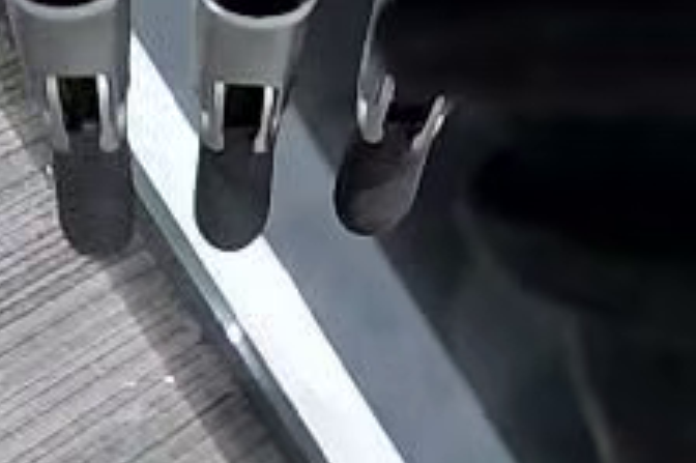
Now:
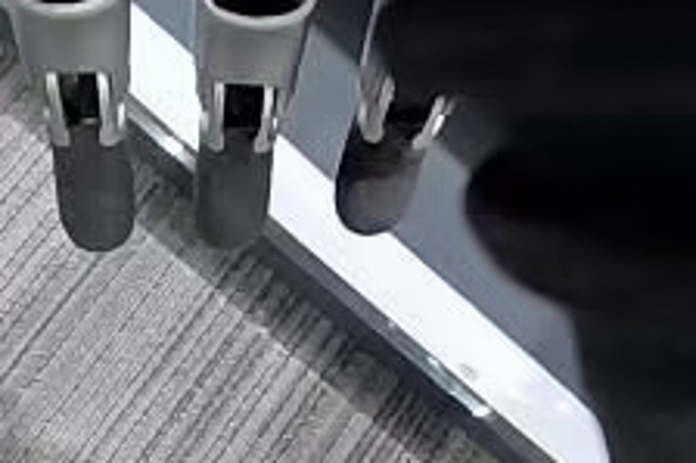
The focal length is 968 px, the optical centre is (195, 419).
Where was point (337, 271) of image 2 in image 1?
out of view
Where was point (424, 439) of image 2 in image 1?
out of view
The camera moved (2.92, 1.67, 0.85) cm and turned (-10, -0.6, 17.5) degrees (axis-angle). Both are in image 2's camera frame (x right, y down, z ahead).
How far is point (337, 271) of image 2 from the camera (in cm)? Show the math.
Same point in image 1: out of view, so can't triangulate
Depth ≈ 49.6 cm
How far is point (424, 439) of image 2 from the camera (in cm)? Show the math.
Same point in image 1: out of view, so can't triangulate
Depth ≈ 61.2 cm
